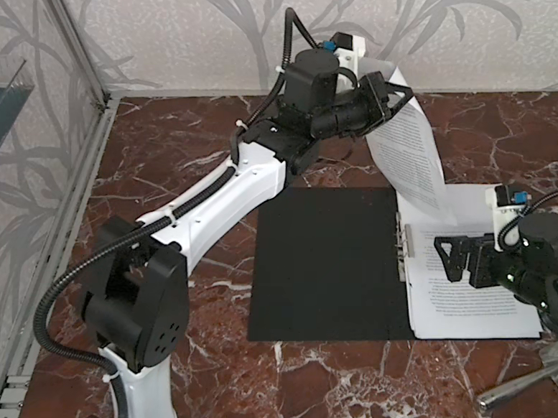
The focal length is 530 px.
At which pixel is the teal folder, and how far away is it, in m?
(357, 290), 0.930 m
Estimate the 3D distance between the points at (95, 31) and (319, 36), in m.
0.48
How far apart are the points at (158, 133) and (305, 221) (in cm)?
40.3
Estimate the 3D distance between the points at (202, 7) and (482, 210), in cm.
70.1
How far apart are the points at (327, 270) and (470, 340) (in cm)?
26.9
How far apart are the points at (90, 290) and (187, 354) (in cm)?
41.4
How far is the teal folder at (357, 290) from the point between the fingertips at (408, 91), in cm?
36.7
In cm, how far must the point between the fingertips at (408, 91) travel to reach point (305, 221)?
35.2
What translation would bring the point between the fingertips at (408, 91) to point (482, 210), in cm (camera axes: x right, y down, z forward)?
18.1, 21.1, 22.8
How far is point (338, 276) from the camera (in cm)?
95.9
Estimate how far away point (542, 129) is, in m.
1.18
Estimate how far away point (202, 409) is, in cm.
81.3
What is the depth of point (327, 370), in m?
0.85
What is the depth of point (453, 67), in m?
1.24
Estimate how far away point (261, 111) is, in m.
0.69
